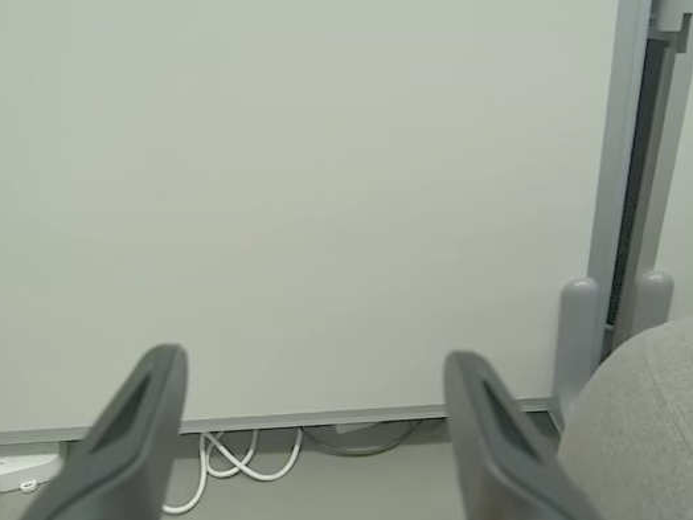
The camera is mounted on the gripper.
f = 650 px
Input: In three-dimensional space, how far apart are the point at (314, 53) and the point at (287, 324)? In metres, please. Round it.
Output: About 0.29 m
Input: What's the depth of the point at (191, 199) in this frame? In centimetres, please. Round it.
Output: About 66 cm
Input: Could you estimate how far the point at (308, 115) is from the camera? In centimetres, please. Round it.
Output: About 63 cm
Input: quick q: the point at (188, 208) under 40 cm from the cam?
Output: No
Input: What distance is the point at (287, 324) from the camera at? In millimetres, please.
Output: About 729 mm
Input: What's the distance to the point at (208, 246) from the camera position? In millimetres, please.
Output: About 687 mm
